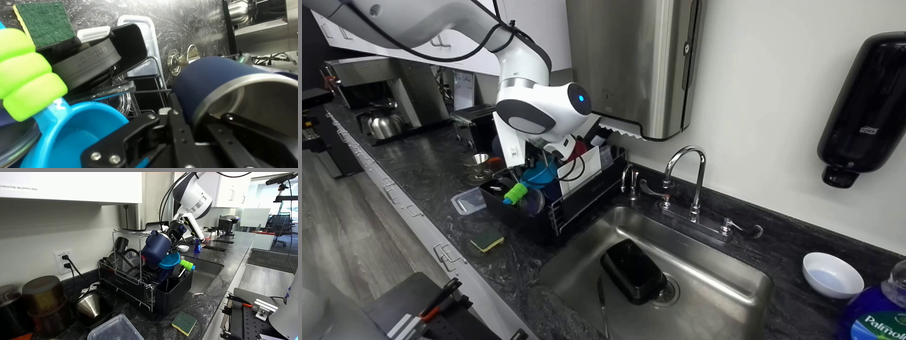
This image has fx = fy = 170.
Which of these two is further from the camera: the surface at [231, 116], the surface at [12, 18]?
surface at [12, 18]
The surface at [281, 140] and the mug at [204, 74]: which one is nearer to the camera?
surface at [281, 140]
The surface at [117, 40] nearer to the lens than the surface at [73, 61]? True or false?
False
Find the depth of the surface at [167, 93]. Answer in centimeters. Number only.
31.9
